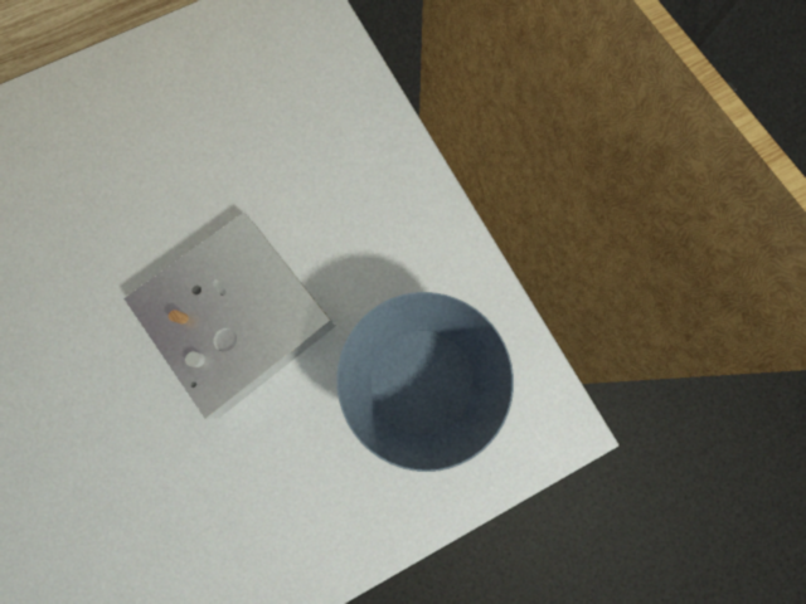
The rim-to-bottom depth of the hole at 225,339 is 0.7 centimetres.
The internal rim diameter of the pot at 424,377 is 15.7 centimetres.
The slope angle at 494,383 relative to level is 78 deg.
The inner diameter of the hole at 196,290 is 1.1 centimetres.
